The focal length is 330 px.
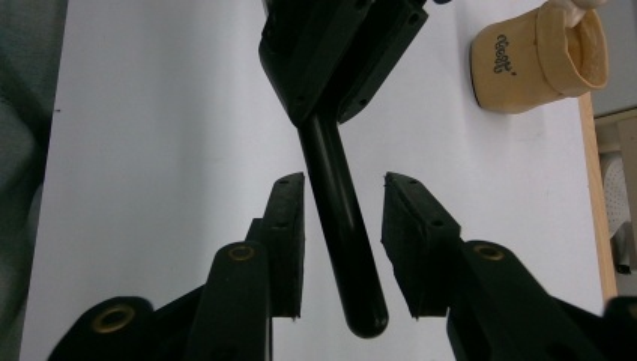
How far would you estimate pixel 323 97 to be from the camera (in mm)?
100

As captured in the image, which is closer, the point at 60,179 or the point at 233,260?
the point at 233,260

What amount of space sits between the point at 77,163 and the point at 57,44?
61mm

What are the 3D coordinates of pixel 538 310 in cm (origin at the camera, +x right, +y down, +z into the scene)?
(3.6, 2.1, 5.2)

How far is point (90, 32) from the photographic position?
0.512 ft

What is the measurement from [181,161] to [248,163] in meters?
0.036

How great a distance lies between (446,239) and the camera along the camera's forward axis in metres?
0.072

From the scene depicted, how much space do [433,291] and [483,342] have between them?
0.63 inches

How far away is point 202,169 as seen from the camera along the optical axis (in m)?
0.173

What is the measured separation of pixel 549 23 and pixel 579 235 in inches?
9.53

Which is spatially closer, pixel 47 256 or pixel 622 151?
pixel 47 256

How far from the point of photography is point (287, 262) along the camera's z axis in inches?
2.87

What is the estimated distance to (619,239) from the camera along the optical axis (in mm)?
1659

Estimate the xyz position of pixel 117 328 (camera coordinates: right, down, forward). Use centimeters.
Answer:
(-3.2, 2.4, 5.3)

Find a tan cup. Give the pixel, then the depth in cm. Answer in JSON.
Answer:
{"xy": [537, 57], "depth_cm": 24.7}

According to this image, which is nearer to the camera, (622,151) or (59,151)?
(59,151)

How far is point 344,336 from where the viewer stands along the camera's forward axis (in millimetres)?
200

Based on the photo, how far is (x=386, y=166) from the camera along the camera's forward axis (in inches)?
9.28
